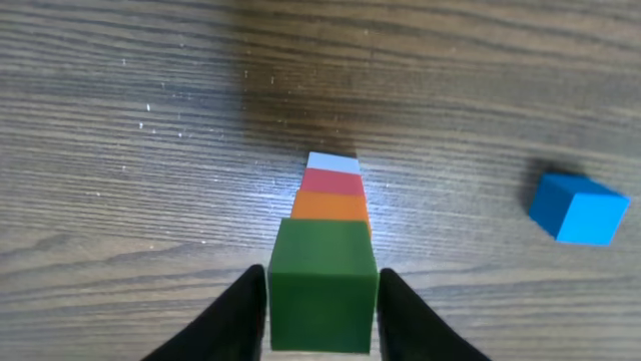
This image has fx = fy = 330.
Q: If I want to set a napkin beside the blue cube at <579, 209> on the side away from the orange cube at <333, 207>, which side of the blue cube at <579, 209> is that in the image, left or right?
A: right
Q: With respect to the blue cube at <579, 209>, does a leftward slide of the gripper in the camera image move it toward it or away from it?
A: away from it
Q: Does the green cube at <323, 286> fail to be farther from the camera than the pale cube at <333, 161>?
A: yes
